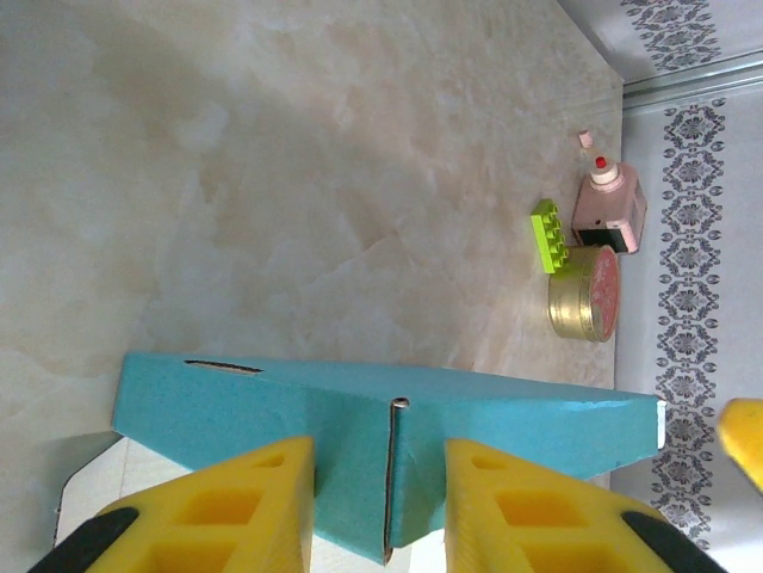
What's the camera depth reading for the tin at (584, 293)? 43.9 centimeters
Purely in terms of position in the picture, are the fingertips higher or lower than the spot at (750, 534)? Higher
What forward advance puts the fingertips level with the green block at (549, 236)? 33.7 centimeters
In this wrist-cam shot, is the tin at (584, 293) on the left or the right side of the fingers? Right
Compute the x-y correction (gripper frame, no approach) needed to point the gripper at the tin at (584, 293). Right by 19.5 centimeters, down by 12.3 centimeters
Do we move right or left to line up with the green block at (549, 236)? Right
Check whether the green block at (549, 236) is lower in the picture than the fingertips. No
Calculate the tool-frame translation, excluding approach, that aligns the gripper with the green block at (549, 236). Right by 15.7 centimeters, down by 7.2 centimeters
